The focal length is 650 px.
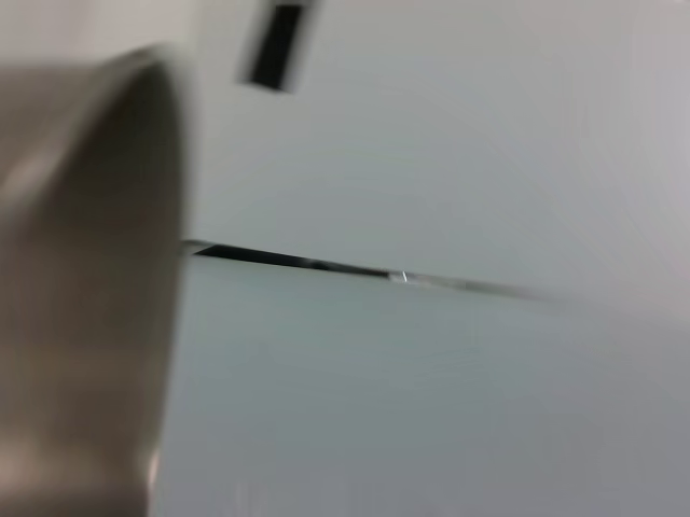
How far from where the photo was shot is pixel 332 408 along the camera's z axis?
2.130ft

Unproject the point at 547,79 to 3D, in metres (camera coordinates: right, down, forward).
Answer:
(0.218, -0.203, 0.737)

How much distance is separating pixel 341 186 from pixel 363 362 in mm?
223

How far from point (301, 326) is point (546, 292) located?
0.338m

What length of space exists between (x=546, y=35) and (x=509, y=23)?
0.043 metres

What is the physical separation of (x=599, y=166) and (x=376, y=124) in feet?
0.891

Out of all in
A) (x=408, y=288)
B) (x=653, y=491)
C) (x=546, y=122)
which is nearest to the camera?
(x=653, y=491)

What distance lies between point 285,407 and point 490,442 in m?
0.205

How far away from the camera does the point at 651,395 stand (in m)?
0.778

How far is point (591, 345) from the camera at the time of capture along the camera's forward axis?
84.7 cm

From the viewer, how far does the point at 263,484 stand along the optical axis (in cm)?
55.5

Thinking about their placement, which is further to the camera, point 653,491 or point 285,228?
point 285,228

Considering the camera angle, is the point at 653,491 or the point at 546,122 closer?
the point at 653,491

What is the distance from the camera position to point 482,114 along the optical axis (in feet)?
2.488

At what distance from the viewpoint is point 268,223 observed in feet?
2.750

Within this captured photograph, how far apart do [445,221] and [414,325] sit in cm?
13.8

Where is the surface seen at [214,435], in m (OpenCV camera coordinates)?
(-0.125, 0.159, 0.593)

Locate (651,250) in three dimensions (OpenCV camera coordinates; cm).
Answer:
(38.2, -1.2, 84.0)

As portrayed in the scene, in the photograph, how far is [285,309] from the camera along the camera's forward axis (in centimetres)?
78.5

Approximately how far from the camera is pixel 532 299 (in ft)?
2.887

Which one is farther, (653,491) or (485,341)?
(485,341)

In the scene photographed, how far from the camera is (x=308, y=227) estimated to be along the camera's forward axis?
2.750 feet

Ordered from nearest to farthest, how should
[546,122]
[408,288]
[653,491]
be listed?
[653,491]
[546,122]
[408,288]
